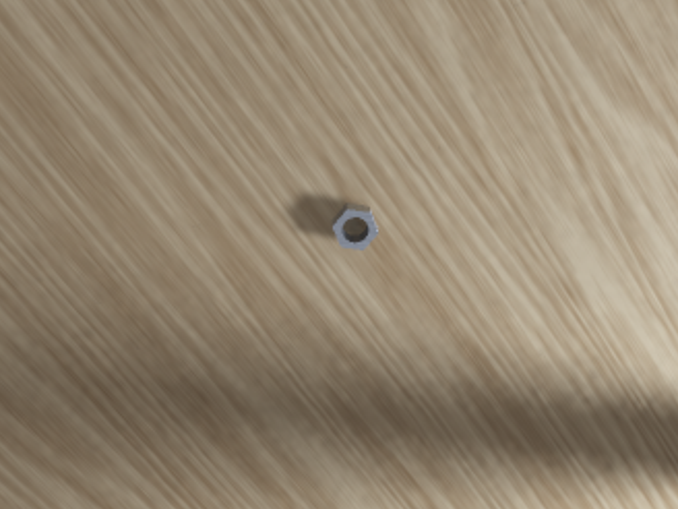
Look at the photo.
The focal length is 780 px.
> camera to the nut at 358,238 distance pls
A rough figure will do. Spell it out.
Fifteen inches.
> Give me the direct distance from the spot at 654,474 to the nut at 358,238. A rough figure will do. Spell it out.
Nine inches.
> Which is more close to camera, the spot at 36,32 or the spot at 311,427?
The spot at 36,32.
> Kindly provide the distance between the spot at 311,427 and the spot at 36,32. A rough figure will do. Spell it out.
Nine inches.
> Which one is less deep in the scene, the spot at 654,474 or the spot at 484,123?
The spot at 484,123.
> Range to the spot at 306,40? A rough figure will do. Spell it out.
Fourteen inches.
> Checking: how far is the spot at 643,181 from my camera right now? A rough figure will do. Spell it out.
Fifteen inches.
